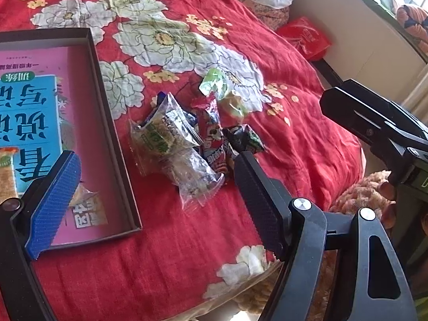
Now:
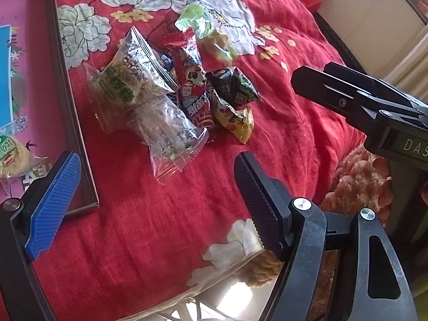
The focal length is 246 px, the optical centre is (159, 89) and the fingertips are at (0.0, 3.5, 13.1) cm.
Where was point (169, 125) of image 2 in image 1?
[195, 171]
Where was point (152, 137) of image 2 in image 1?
[182, 180]
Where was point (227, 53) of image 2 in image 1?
[239, 111]
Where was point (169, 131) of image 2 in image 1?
[196, 175]
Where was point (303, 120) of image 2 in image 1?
[301, 167]
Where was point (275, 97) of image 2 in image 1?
[278, 148]
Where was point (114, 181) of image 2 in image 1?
[148, 212]
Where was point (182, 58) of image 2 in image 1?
[205, 117]
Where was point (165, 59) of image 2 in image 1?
[190, 117]
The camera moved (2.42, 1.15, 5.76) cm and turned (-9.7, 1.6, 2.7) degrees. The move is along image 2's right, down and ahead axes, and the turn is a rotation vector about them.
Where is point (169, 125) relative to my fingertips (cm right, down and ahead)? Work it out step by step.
Match in image 1: (195, 171)
Lens distortion: too large to triangulate
Depth ≈ 18.5 cm
Right of the camera = (x − centre x) × depth / focal length = (169 − 159) × 18.5 / 246 = 0.8 cm
Down from the camera = (y − centre y) × depth / focal length = (125 − 89) × 18.5 / 246 = 2.7 cm
From the fingertips = (right, down, depth) − fingertips = (0.8, 2.7, 18.5) − (0.0, 3.5, 13.1) = (0.8, -0.8, 5.4) cm
Between the fingers? no
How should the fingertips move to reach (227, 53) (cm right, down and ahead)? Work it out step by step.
Match in image 1: (239, 111)
Lens distortion: too large to triangulate
Depth ≈ 28.4 cm
Right of the camera ≈ 8.1 cm
Down from the camera ≈ -4.4 cm
From the fingertips = (right, down, depth) − fingertips = (8.1, -4.4, 28.4) − (0.0, 3.5, 13.1) = (8.1, -7.9, 15.3) cm
Between the fingers? no
